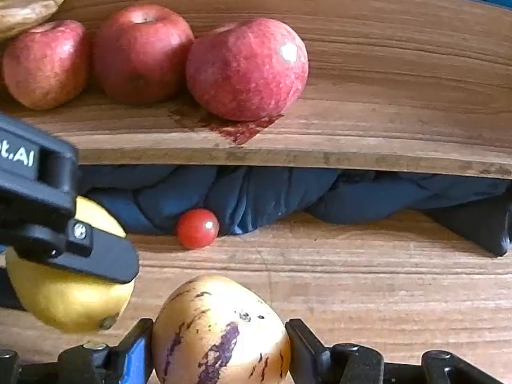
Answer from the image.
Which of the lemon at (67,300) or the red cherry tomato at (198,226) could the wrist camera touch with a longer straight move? the red cherry tomato
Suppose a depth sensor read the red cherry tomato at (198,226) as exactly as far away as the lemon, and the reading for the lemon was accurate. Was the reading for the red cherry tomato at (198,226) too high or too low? too low
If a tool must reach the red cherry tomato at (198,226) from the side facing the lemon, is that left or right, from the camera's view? left
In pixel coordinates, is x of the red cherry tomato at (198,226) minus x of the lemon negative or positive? positive
